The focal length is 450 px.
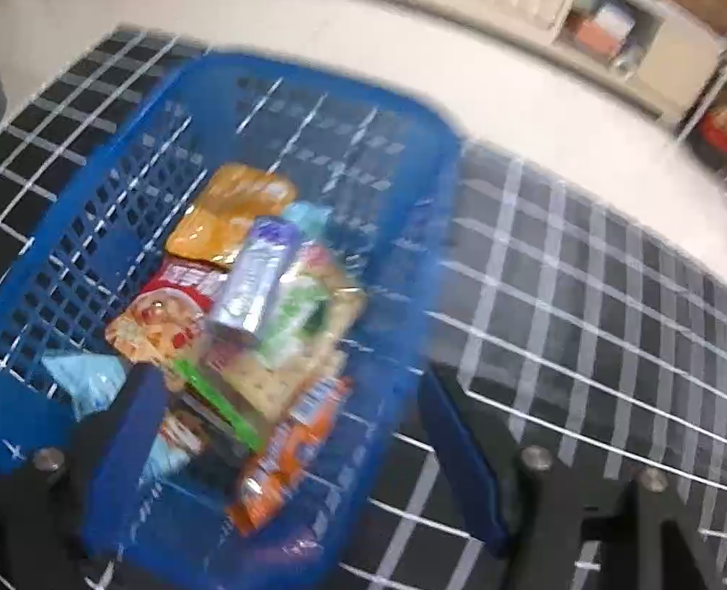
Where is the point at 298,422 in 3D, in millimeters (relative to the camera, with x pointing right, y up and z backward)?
(-34, -70, -235)

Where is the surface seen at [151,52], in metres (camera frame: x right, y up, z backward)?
(-0.237, 0.279, -0.409)

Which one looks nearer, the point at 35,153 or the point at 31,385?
the point at 31,385

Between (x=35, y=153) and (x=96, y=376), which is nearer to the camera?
(x=96, y=376)

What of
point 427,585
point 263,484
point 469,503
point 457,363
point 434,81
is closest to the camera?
point 469,503

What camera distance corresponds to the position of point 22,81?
0.926m

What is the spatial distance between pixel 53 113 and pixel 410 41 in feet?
3.713

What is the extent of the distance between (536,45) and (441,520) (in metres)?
1.510

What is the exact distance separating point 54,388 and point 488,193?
14.59 inches

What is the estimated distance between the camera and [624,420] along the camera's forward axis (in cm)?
31.4

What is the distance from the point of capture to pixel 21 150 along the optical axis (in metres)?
0.324

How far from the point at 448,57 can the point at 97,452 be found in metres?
1.379

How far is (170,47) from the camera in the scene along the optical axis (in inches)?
16.44

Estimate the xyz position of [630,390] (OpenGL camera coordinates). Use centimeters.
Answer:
(23.3, -8.6, -32.6)

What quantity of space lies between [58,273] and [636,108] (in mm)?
1732

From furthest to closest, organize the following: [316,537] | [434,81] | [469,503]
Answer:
1. [434,81]
2. [316,537]
3. [469,503]

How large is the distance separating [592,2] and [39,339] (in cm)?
161.4

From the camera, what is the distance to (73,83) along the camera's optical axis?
0.372 m

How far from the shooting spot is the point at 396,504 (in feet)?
0.864

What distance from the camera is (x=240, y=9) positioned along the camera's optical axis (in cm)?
116.7

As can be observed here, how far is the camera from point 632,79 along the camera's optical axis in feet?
3.972

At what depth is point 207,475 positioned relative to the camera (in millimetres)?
248

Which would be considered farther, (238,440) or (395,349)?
(238,440)
